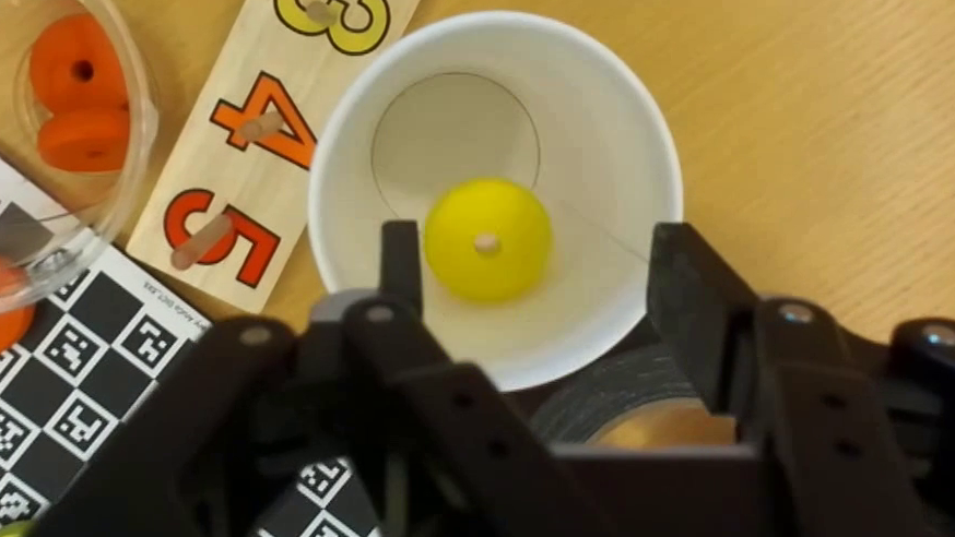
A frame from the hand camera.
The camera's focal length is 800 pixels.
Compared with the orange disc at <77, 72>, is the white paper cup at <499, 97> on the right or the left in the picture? Right.
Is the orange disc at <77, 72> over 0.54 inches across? Yes.
